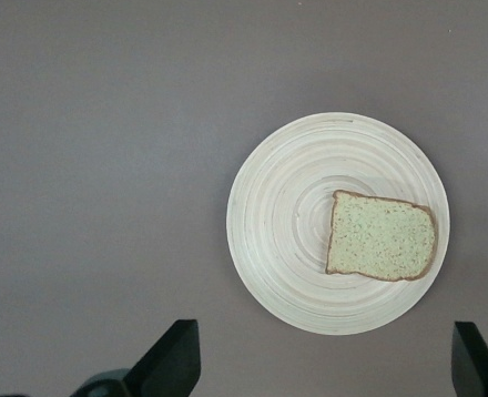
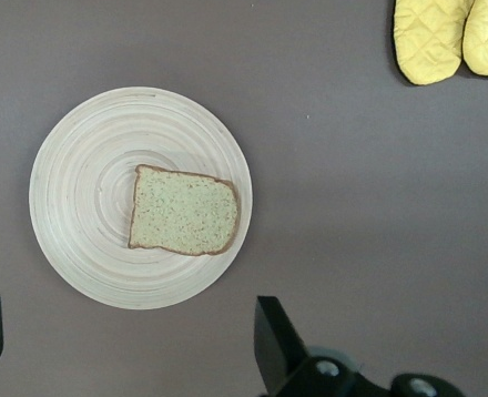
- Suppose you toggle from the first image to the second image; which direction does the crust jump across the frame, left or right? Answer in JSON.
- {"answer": "left"}
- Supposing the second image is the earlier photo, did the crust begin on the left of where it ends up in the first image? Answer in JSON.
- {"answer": "yes"}
